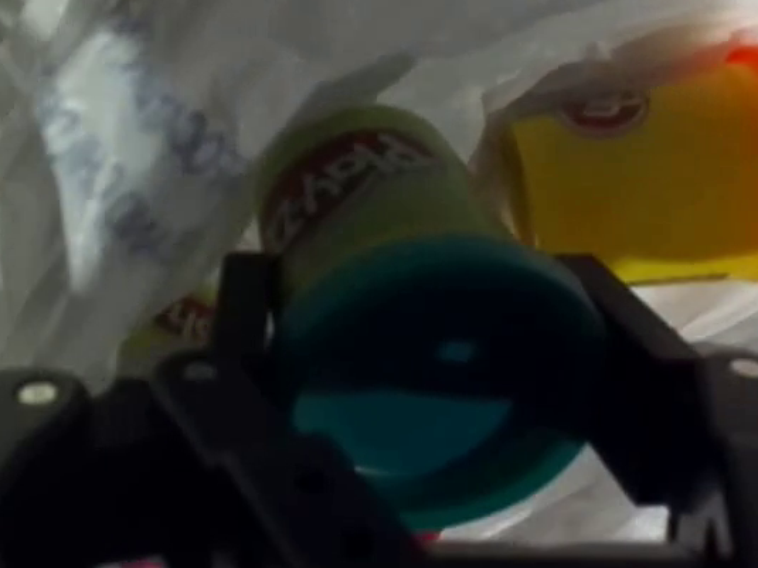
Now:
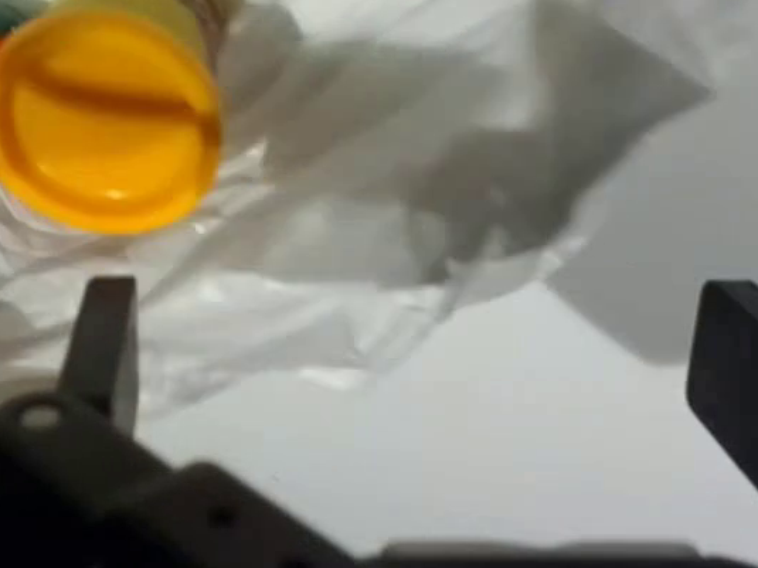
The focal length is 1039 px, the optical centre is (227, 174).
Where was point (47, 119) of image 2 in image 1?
hidden
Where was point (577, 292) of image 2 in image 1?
hidden
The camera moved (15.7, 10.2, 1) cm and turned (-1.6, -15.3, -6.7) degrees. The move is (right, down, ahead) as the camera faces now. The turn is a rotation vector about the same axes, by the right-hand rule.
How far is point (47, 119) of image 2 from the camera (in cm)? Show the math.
Same point in image 1: hidden, so can't triangulate
Estimated depth: about 20.2 cm
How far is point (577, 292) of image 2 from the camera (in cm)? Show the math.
Same point in image 1: hidden, so can't triangulate
Estimated depth: about 30.0 cm
